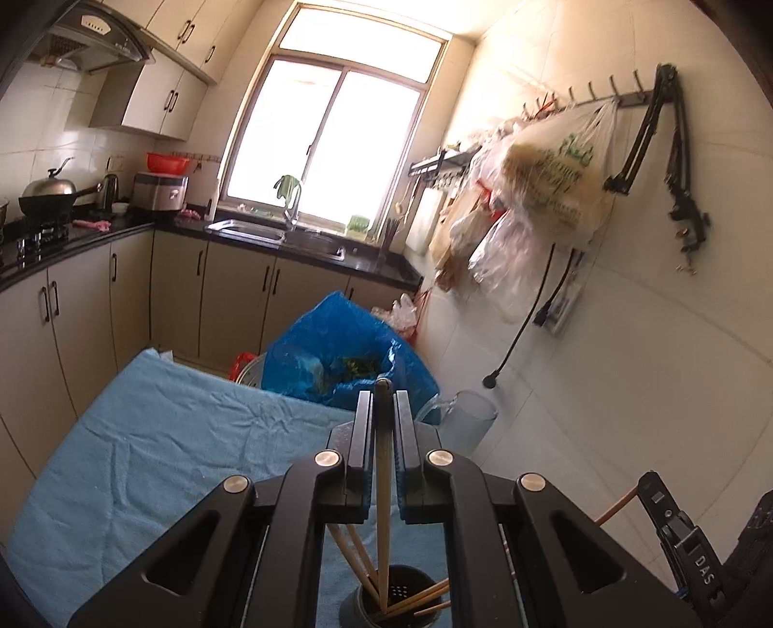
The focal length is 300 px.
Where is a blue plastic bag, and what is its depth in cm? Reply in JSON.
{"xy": [309, 363], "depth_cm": 76.1}
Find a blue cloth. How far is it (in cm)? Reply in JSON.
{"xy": [167, 430], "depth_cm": 34.8}
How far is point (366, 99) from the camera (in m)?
1.577
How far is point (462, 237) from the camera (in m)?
0.879
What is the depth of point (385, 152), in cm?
174.6
